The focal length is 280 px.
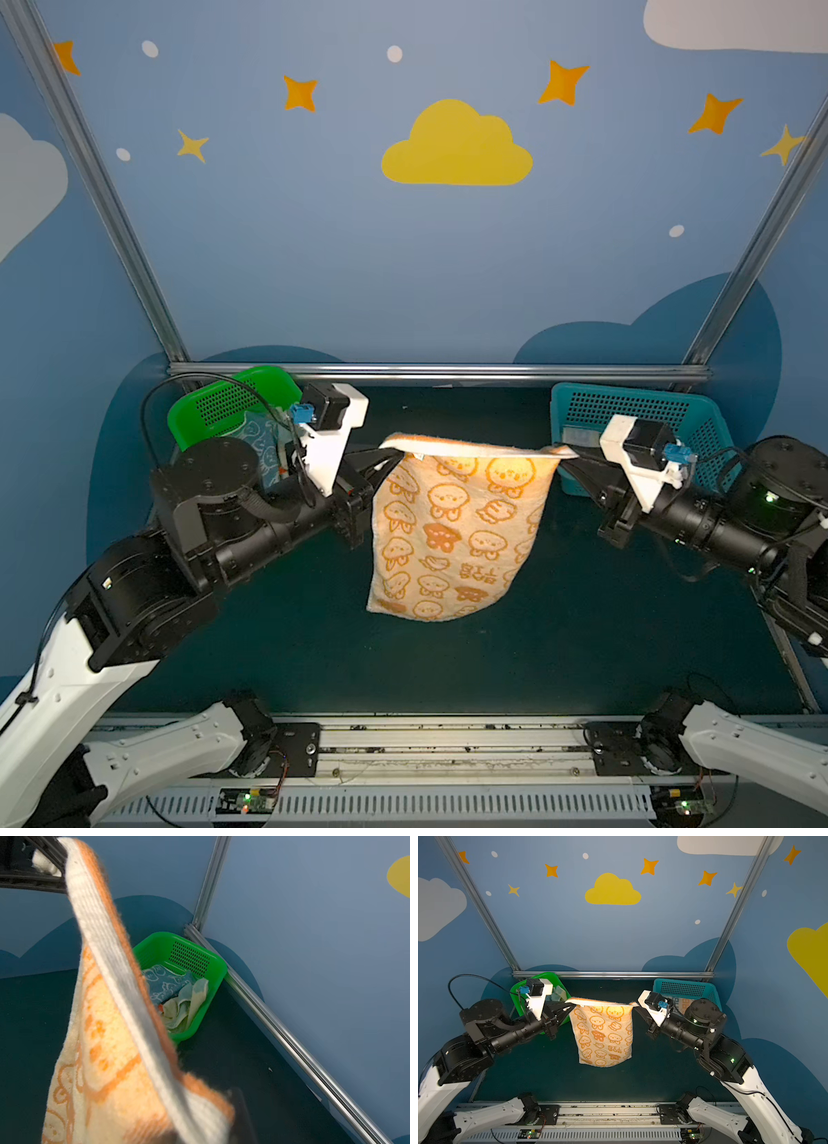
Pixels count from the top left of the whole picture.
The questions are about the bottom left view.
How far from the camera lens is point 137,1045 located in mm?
87

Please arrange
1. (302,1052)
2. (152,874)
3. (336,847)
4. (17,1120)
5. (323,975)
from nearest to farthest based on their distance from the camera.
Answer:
(17,1120) → (336,847) → (323,975) → (302,1052) → (152,874)

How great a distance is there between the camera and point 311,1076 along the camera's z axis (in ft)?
2.342

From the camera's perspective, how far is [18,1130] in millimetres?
508

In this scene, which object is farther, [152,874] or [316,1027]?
[152,874]

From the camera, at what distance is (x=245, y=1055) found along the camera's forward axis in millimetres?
772

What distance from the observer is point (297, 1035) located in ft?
2.540

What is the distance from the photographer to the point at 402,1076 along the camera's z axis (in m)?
0.585

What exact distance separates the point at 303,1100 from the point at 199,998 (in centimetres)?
34.7

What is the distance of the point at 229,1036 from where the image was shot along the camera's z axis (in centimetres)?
80.6

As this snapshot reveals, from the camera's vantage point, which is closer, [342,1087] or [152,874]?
[342,1087]

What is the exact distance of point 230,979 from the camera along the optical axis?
0.884 m

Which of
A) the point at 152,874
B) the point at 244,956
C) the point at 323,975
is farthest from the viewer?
the point at 244,956

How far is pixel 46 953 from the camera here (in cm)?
78.8

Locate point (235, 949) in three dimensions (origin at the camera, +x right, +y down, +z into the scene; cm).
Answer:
(10.0, -12.9, 90.1)

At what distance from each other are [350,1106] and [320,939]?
1.172 ft

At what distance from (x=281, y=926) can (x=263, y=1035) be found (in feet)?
1.011

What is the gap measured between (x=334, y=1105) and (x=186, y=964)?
1.767ft

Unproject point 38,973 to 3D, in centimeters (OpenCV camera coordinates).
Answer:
(-48.3, -5.0, 81.4)

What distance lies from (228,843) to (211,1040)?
56.4cm

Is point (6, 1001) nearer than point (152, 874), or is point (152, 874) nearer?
point (6, 1001)

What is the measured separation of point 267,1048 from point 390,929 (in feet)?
1.398

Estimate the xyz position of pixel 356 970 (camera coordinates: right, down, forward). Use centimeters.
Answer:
(33.4, -4.3, 61.3)
